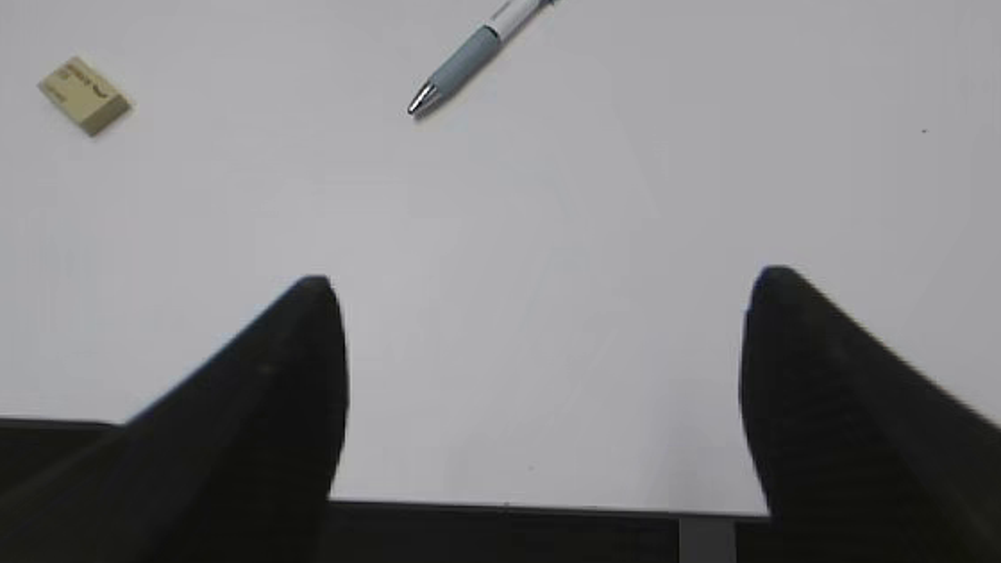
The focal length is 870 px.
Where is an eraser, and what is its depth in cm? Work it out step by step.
Pixel: (75, 86)
Edge pixels: (58, 69), (111, 123)
Apparent span = √((111 − 58)² + (123 − 69)²) = 76 px
True span ≈ 3.3 cm
Depth = focal length × true span ÷ apparent span = 870 × 3.3 ÷ 76 = 37.8 cm
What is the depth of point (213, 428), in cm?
8.1
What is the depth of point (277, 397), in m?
0.093
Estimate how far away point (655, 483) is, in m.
0.308
